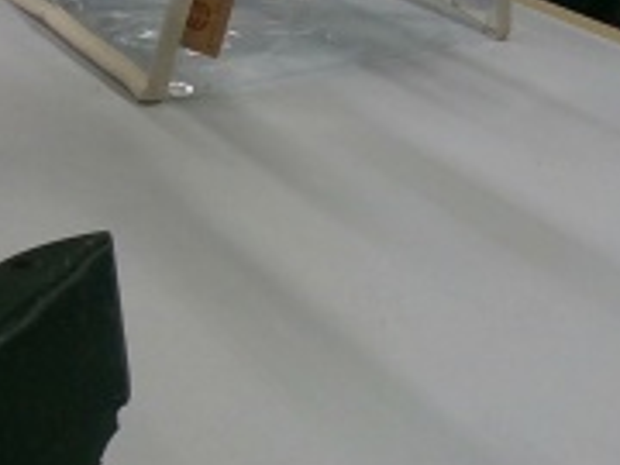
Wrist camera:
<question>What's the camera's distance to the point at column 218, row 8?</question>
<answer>Roughly 369 millimeters from the viewpoint.</answer>
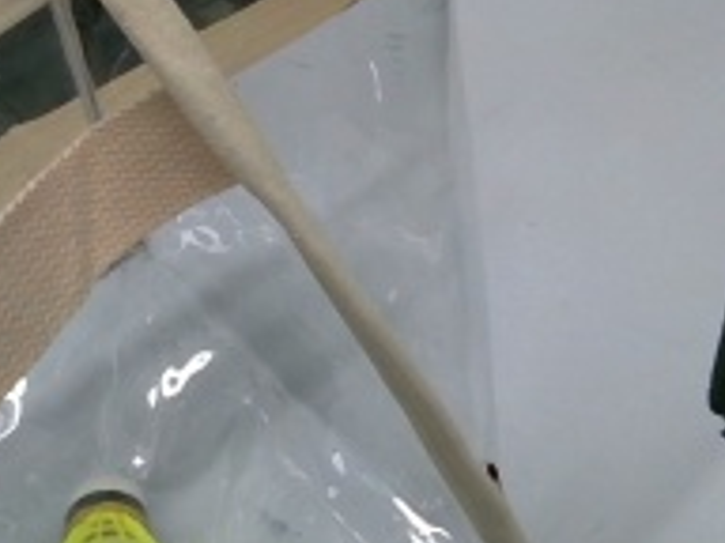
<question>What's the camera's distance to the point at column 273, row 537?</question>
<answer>Roughly 258 millimeters from the viewpoint.</answer>
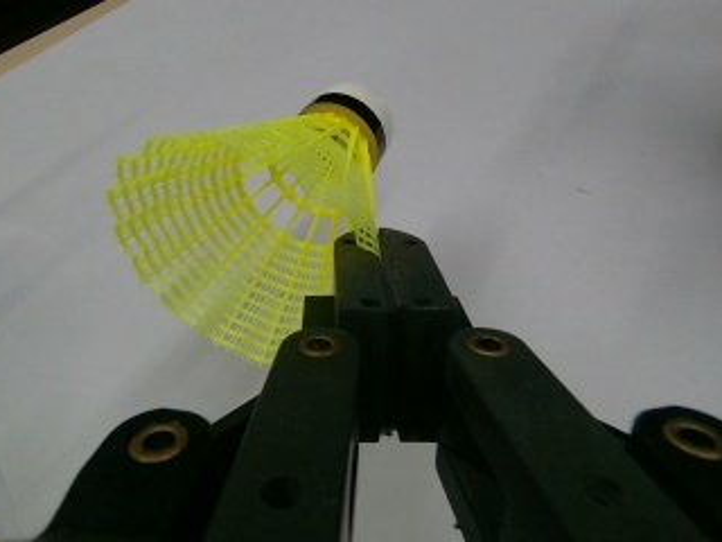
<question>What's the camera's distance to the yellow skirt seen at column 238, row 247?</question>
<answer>Roughly 127 millimeters from the viewpoint.</answer>
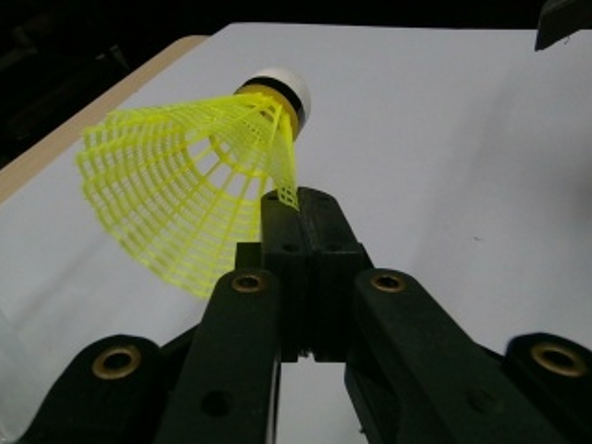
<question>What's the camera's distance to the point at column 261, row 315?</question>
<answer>Roughly 66 millimeters from the viewpoint.</answer>
